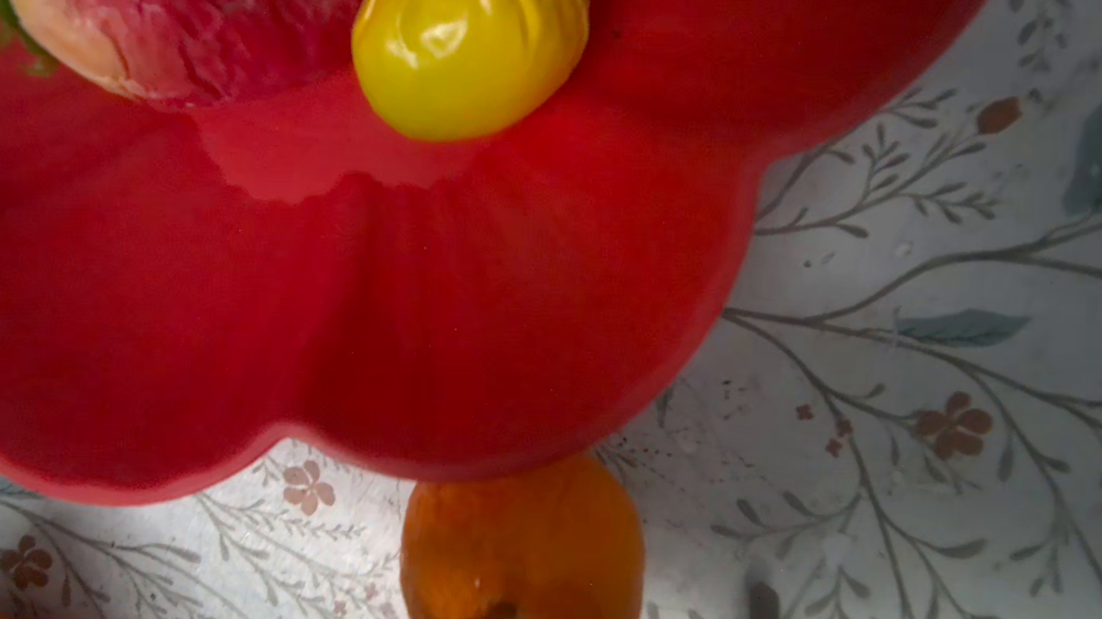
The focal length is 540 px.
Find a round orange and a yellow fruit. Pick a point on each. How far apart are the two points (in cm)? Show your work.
Round orange: pixel (531, 542), depth ≈ 10.2 cm
Yellow fruit: pixel (472, 20), depth ≈ 9.2 cm
Offset in the image plane ≈ 8.7 cm
Depth offset = 10.2 - 9.2 = 1.0 cm
Straight-line distance = √(offset in the image plane² + depth offset²) = √(8.7² + 1.0²) = 8.8 cm
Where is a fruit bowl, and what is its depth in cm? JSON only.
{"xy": [147, 289], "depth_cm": 12.1}
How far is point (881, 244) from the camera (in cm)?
12.8
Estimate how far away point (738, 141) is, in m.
0.09
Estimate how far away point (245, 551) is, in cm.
14.9
